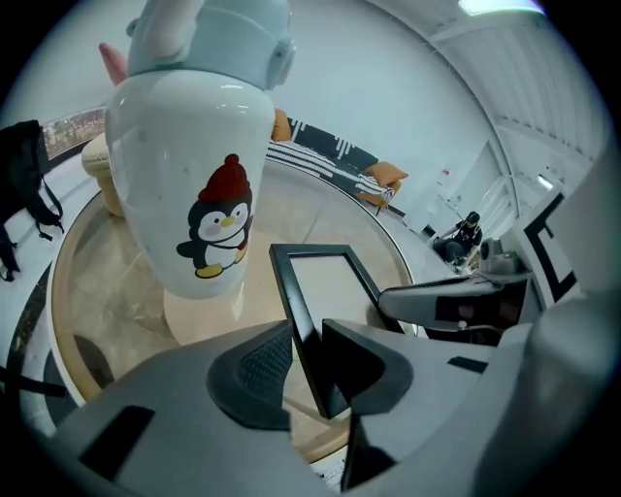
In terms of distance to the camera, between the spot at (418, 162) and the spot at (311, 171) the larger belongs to the spot at (418, 162).
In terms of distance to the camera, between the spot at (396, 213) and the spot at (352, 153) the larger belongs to the spot at (396, 213).
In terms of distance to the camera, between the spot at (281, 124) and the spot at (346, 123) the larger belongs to the spot at (346, 123).
